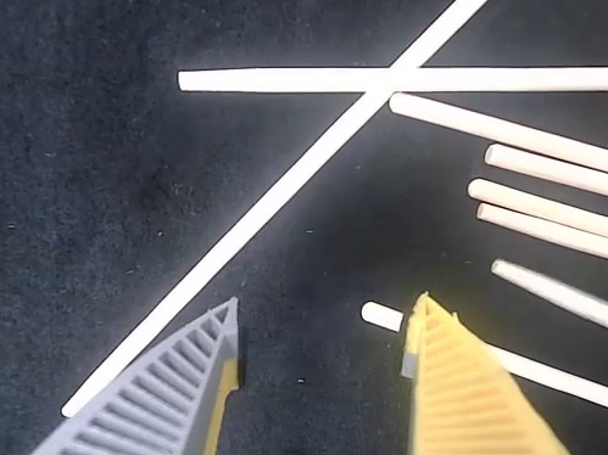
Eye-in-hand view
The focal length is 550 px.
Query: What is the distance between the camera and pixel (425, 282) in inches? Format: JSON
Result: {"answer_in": 6.2}
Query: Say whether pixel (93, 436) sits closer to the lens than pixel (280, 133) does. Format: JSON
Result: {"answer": true}
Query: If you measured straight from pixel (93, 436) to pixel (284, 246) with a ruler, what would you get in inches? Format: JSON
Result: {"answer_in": 3.2}
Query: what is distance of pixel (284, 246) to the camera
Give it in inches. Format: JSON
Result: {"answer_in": 6.2}
